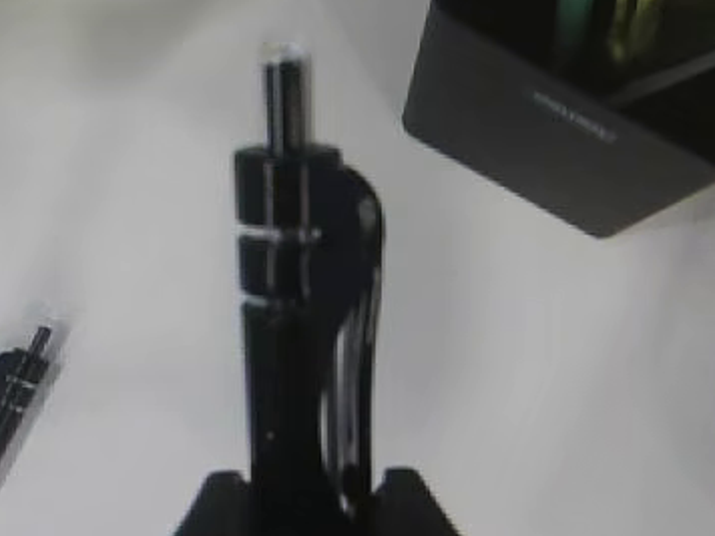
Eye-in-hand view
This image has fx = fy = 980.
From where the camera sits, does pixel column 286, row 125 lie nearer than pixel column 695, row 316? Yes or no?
yes
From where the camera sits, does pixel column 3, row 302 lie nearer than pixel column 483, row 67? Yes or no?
no
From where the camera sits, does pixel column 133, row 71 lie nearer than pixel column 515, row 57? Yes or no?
no
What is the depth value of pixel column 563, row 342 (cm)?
29.9 cm
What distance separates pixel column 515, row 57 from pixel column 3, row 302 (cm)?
18.0 cm
